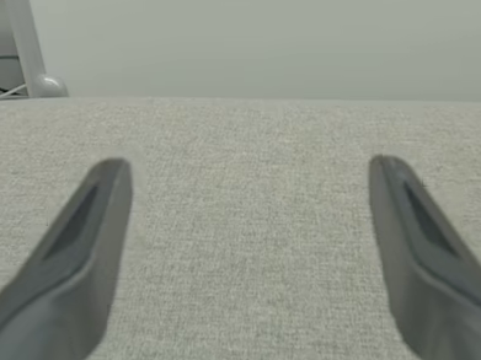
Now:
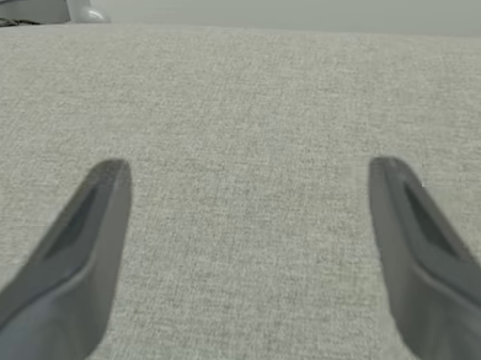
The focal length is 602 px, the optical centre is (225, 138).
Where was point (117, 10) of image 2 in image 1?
[72, 76]
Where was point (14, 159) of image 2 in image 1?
out of view
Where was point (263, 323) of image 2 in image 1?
out of view
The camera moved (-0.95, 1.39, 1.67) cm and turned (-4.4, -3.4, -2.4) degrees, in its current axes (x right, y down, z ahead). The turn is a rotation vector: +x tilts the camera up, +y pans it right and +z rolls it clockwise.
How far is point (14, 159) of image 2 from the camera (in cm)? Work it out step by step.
In image 1: out of view, so can't triangulate
Depth by eye ≈ 27.4 cm
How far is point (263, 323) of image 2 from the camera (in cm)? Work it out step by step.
In image 1: out of view, so can't triangulate
Depth by eye ≈ 19.4 cm
